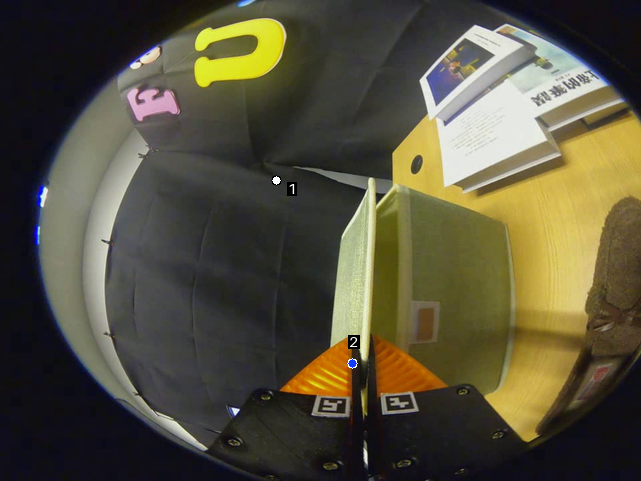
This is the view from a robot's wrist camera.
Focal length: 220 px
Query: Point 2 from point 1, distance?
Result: 95.8 cm
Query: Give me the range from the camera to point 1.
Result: 94.8 cm
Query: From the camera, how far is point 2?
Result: 9.8 cm
